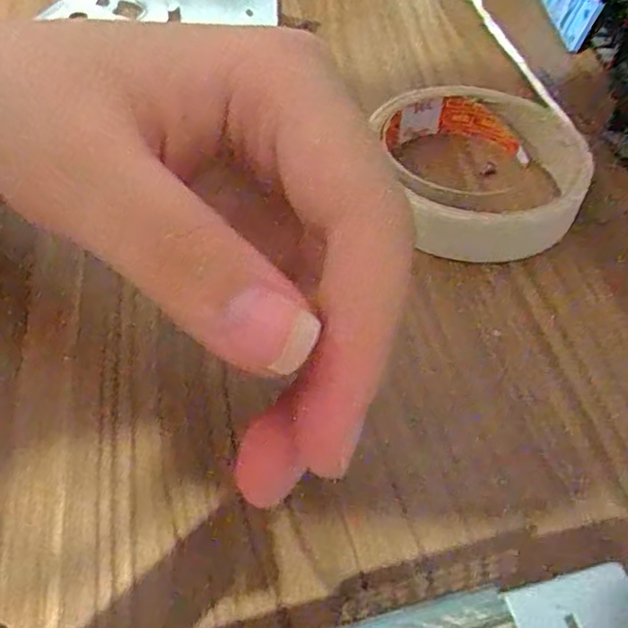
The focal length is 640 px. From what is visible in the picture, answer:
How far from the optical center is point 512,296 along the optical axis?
8.95 inches

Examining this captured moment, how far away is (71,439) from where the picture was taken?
191mm

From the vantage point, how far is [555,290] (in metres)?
0.230

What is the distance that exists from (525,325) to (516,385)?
0.086 ft

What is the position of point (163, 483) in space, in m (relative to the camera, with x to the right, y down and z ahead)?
(-0.043, 0.048, 0.183)

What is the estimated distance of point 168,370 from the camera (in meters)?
0.203

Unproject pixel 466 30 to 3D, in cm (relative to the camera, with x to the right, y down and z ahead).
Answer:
(8.1, -15.1, 34.0)

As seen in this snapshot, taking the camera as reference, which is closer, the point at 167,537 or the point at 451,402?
the point at 167,537

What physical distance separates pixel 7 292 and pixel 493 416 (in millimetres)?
164

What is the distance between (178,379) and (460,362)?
0.091 metres

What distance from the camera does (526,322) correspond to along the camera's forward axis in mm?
221

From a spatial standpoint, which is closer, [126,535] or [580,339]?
[126,535]

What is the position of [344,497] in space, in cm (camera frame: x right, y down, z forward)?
(0.8, 5.2, 18.0)

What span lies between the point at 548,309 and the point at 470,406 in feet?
0.173

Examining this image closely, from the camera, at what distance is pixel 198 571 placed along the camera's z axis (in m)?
0.168

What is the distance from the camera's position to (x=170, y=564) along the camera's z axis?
0.552ft

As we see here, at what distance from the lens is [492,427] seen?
19.5cm

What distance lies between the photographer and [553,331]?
0.220 metres

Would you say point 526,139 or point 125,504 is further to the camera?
point 526,139

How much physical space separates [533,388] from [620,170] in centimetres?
11.8

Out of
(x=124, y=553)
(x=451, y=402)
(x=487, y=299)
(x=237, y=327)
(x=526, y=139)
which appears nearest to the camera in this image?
(x=237, y=327)

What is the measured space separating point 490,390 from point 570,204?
3.24 inches

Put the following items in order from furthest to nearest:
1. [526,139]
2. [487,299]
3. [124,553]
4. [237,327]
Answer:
[526,139], [487,299], [124,553], [237,327]
